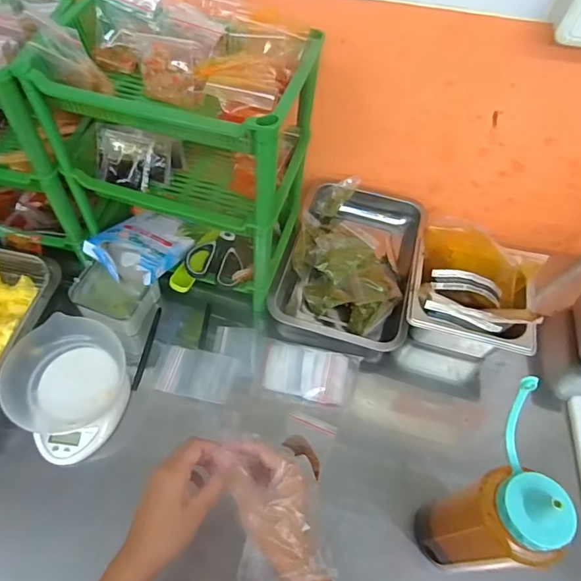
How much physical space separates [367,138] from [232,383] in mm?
473

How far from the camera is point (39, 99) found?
500 mm

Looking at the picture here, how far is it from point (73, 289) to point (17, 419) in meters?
0.193

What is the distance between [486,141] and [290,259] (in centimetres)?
36.6

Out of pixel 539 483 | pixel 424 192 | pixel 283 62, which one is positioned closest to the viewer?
pixel 539 483

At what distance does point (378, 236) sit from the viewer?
76.5cm

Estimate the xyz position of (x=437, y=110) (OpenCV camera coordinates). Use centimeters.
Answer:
(22.4, -27.8, 72.6)

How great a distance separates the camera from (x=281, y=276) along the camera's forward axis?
718 millimetres

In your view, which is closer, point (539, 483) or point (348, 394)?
point (539, 483)

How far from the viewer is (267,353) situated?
688 mm

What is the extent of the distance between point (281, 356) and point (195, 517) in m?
0.299

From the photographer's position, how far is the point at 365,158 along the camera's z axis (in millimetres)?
837

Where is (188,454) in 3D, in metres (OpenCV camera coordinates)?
(-0.102, 0.163, 0.448)

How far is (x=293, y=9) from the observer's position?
64.3cm

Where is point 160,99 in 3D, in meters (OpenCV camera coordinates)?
(-0.155, -0.227, 0.538)

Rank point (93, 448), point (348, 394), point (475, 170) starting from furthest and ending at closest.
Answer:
point (475, 170), point (348, 394), point (93, 448)

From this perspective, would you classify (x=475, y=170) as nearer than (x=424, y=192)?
Yes

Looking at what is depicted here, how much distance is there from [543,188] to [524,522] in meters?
0.620

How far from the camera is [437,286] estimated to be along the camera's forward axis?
2.347ft

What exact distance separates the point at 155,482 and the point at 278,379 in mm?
263

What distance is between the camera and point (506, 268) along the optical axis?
0.616 metres

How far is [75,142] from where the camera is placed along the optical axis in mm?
624
